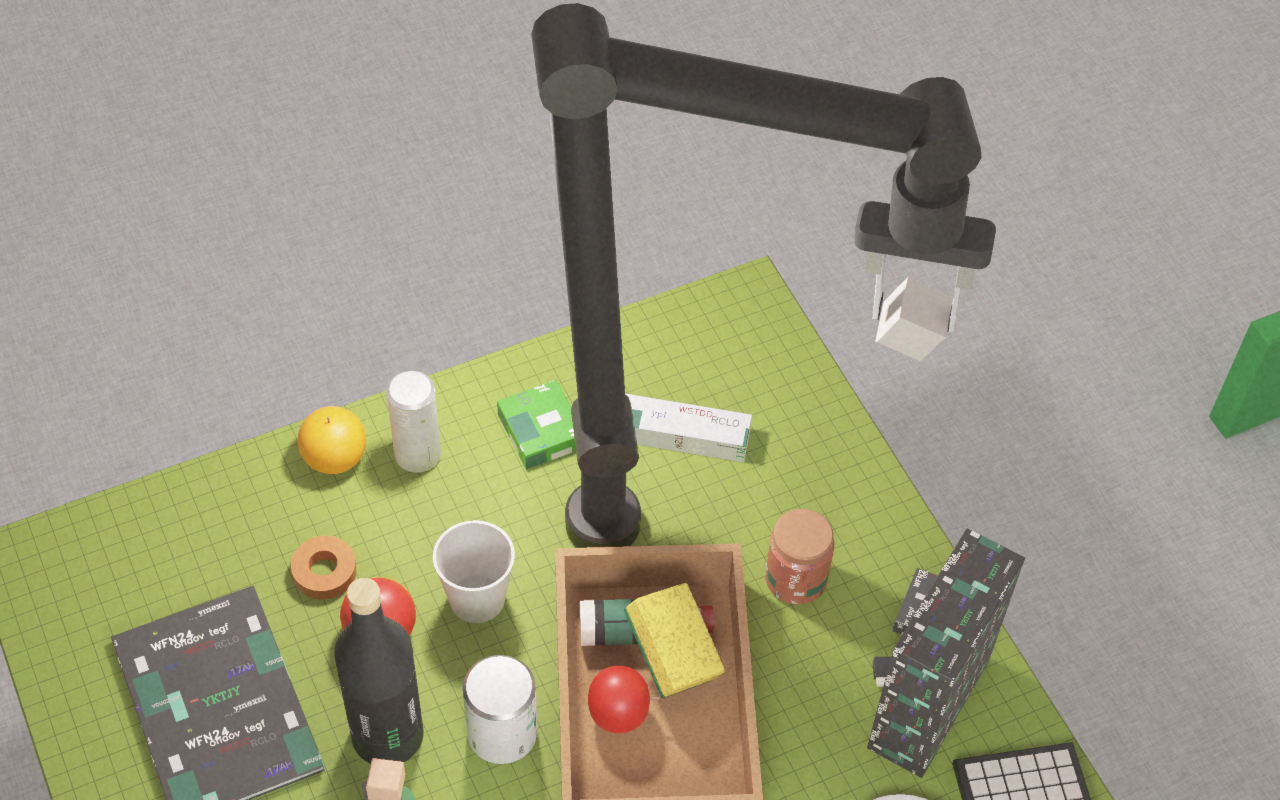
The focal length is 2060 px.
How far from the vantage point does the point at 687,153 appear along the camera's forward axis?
3.549 metres

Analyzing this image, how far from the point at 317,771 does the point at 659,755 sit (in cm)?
35.6

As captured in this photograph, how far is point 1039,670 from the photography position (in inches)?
117.87

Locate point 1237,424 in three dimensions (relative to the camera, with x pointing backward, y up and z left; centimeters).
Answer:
(-320.7, -3.8, -93.0)

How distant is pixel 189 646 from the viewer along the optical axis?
86.88 inches

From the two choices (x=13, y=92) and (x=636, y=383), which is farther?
(x=13, y=92)

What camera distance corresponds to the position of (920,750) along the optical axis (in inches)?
83.03

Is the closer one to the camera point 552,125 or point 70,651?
point 552,125

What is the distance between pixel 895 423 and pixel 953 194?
1.382m

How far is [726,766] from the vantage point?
2.152 metres

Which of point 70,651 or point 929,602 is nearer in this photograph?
point 929,602

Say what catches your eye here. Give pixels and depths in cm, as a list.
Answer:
- bottle [378, 679]: 199.0 cm

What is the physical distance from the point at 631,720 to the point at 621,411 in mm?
320

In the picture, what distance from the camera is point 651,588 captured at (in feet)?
7.452

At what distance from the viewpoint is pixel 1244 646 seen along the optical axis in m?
3.025

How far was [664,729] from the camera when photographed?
2.174 metres

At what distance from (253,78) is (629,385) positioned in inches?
57.97

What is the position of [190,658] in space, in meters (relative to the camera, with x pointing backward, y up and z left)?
(-2.199, -0.276, 0.480)
